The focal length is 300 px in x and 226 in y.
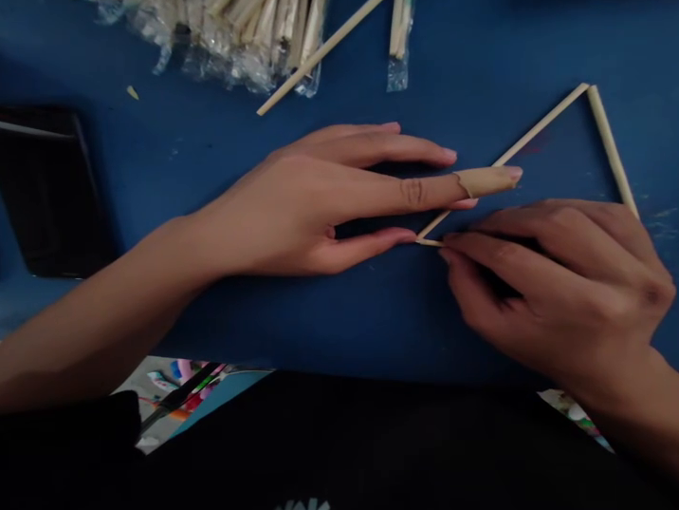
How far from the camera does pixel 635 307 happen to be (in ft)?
0.399

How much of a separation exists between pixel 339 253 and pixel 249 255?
4.8 centimetres

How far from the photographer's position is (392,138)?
159 millimetres

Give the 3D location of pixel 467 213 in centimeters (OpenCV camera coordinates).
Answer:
(8.0, -3.4, 18.9)

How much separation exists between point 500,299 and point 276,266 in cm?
12.8

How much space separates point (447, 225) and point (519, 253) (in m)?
0.057

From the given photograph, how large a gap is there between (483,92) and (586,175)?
87 mm

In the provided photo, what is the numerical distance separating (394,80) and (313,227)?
0.124 metres

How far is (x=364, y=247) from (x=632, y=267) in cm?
12.1

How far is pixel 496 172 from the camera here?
0.430 ft

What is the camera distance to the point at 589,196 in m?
0.180

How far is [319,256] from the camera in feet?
0.541

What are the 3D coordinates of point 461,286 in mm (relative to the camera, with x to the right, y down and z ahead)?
(73, 25, 178)

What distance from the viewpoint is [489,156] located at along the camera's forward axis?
0.179 m

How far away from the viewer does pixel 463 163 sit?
7.14 inches

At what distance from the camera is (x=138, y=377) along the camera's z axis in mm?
1520

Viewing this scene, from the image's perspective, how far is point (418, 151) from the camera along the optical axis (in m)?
0.164

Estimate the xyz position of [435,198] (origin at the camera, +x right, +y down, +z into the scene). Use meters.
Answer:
(0.043, -0.033, 0.137)
